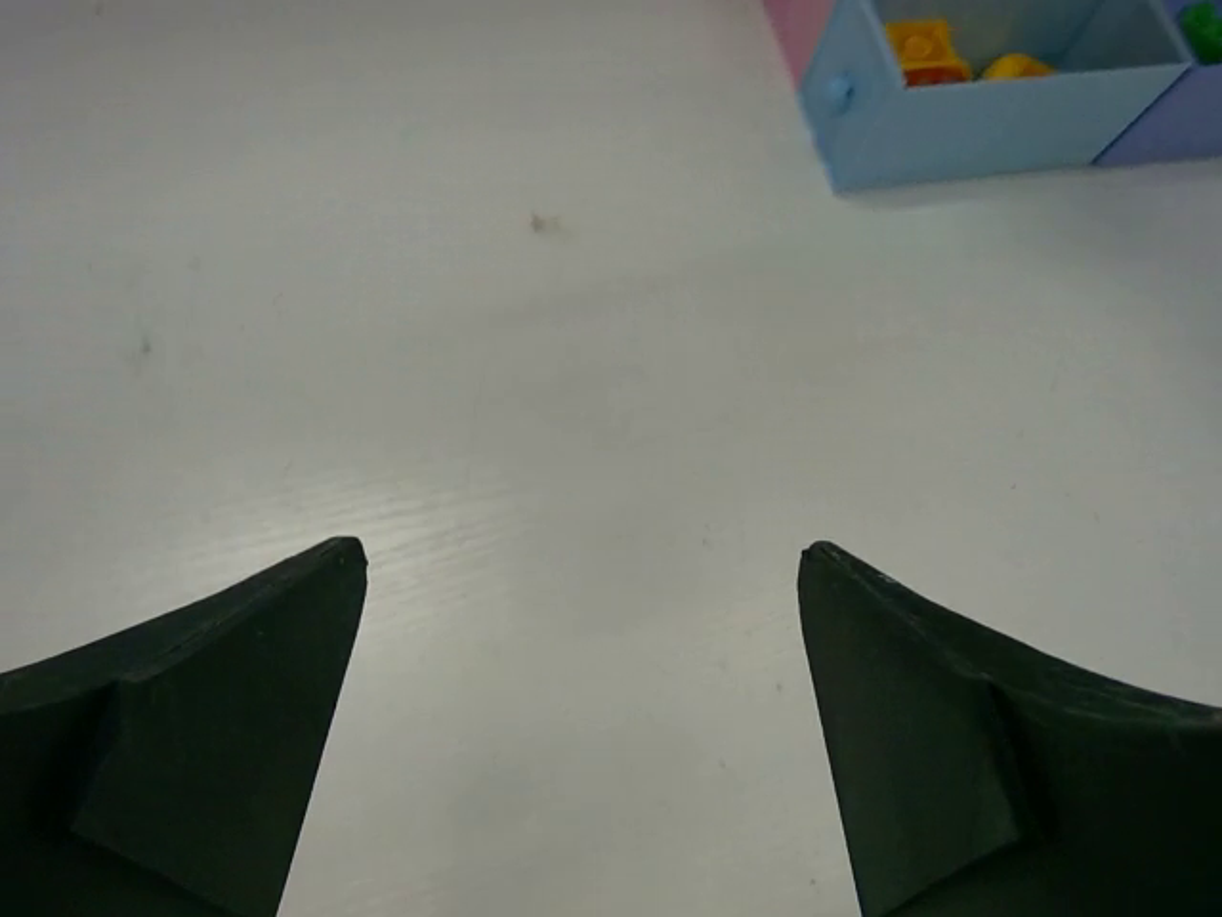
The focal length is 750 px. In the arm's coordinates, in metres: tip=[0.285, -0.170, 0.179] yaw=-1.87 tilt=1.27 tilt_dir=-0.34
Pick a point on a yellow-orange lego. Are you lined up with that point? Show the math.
Yellow-orange lego: pixel (923, 46)
Where the gripper would land if it went straight down: (531, 661)
Offset right in the image ≈ 0.189 m
Offset up in the image ≈ 0.313 m
Image right, in the arm's axes = (cos(yaw), sin(yaw)) = (cos(-1.87), sin(-1.87)) = (-0.295, -0.956)
Image up, in the arm's axes = (-sin(yaw), cos(yaw)) = (0.956, -0.295)
Move = offset right · image right + offset up · image up = 0.189 · (-0.295, -0.956) + 0.313 · (0.956, -0.295) = (0.243, -0.273) m
Target = tip + move = (0.285, -0.170) + (0.243, -0.273) = (0.528, -0.443) m
Length of the move = √(0.243² + (-0.273)²) = 0.365 m
Lined up (within 0.02 m)? 0.365 ≥ 0.02, so no
